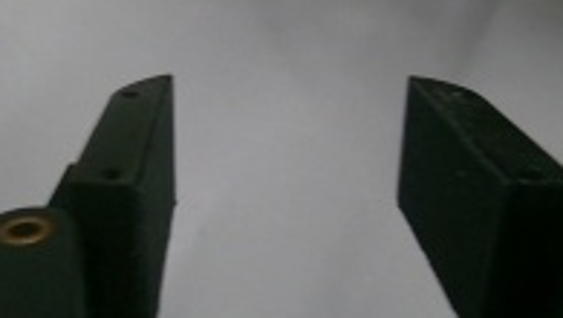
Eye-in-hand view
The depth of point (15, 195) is 18.0 cm.
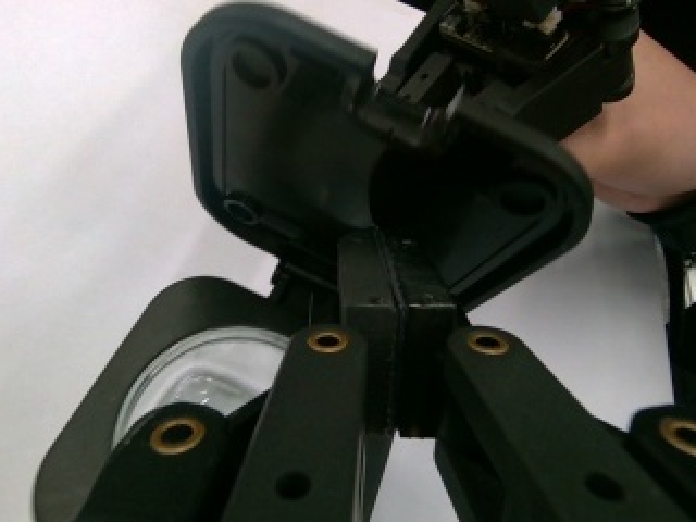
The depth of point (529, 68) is 14.6 cm.
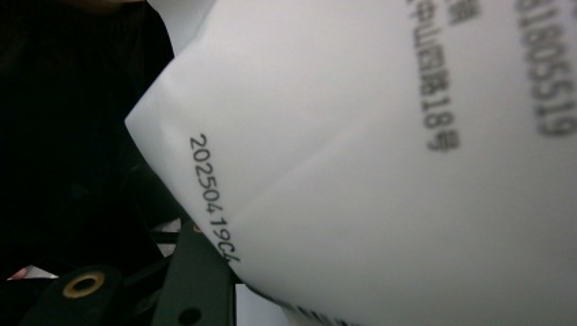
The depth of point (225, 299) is 6.4 cm.
